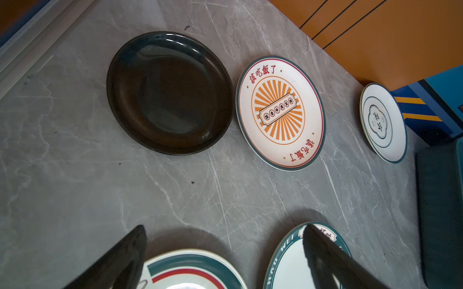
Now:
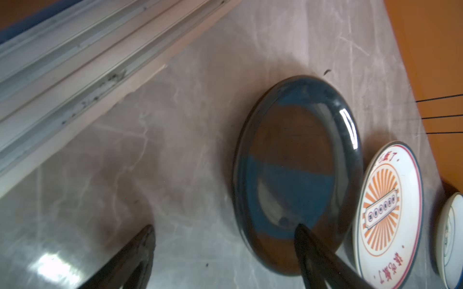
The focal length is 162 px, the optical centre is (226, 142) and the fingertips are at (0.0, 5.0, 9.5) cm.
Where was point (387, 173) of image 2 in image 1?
[276, 82]
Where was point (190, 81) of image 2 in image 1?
[72, 60]
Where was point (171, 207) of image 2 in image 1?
[81, 133]
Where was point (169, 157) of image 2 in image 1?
[71, 104]
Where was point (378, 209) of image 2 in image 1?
[273, 110]
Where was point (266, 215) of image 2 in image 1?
[158, 127]
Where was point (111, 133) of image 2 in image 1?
[28, 98]
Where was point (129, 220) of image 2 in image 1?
[54, 143]
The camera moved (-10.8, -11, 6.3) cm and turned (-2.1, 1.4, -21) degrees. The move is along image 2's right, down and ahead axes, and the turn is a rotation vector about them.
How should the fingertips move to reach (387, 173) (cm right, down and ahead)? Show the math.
In image 1: (276, 82)
Lens distortion: small
Without the rotation = (276, 82) rotated by (2.1, -1.4, 21) degrees = (292, 97)
Parallax in x = 292 - 387 = -95 px
Pixels from centre = 292 - 226 = 66 px
Depth = (focal length * move right - pixels from centre * move ahead) / parallax = (162 * (-10.8) - 66 * 6.3) / (-95) = (-1749.6 - 415.8) / (-95) = -2165.4 / (-95) = 22.8 cm
Right of the camera ≈ 22.7 cm
Down from the camera ≈ 4.1 cm
Offset = (right, down, depth) - fingertips = (22.7, 4.1, 22.8) - (0.0, 5.0, 9.5) = (22.7, -0.9, 13.3) cm
Between the fingers? no
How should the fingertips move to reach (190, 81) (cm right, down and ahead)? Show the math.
In image 1: (72, 60)
Lens distortion: small
Without the rotation = (72, 60) rotated by (2.1, -1.4, 21) degrees = (103, -3)
Parallax in x = 103 - 190 = -87 px
Pixels from centre = 103 - 226 = -123 px
Depth = (focal length * move right - pixels from centre * move ahead) / parallax = (162 * (-10.8) - (-123) * 6.3) / (-87) = (-1749.6 - (-774.9)) / (-87) = -974.7 / (-87) = 11.2 cm
Right of the camera ≈ -2.5 cm
Down from the camera ≈ -3.9 cm
Offset = (right, down, depth) - fingertips = (-2.5, -3.9, 11.2) - (0.0, 5.0, 9.5) = (-2.5, -8.9, 1.7) cm
Between the fingers? no
